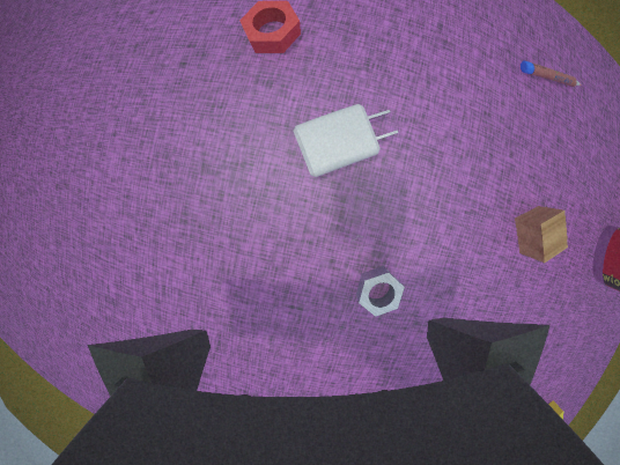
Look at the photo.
Q1. Tell me whether the jaws would still fall short of the nut seen at (384, 301) once pushed 9 centimeters along their axis. (yes/no)
A1. no

Q2. How far is the charger seen at (338, 139) in front of your fingers, counting only the direction they point, in centimeters? Leave out the unit.
A2. 3.8

Q3. Which side would I find the nut seen at (384, 301) on relative to my fingers, left or right?
A3. right

